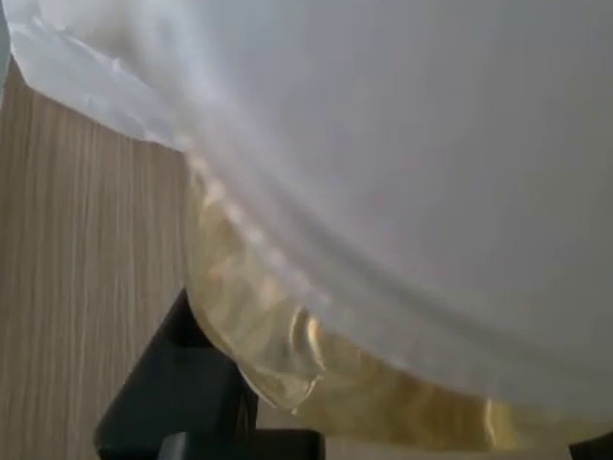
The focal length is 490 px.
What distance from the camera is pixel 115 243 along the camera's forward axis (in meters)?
0.32

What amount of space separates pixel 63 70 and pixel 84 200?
3.25 inches

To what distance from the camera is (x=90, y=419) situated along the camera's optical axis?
257 millimetres

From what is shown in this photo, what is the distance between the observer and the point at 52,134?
13.78 inches

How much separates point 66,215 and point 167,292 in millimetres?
84

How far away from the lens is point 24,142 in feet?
1.13

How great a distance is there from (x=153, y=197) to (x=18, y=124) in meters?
0.11

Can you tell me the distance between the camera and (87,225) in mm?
320

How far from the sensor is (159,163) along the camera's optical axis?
35.2 cm

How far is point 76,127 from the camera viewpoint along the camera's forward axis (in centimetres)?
35.5

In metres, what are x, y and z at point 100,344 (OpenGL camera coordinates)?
(-0.113, -0.063, -0.281)

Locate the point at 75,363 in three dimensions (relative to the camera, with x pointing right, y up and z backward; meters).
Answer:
(-0.123, -0.072, -0.273)

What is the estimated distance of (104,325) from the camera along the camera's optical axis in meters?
0.29

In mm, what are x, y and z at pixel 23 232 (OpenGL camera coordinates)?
(-171, -2, -310)

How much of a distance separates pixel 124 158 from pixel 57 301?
10.9 cm

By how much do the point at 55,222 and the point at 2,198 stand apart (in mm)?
37

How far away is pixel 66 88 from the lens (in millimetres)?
336
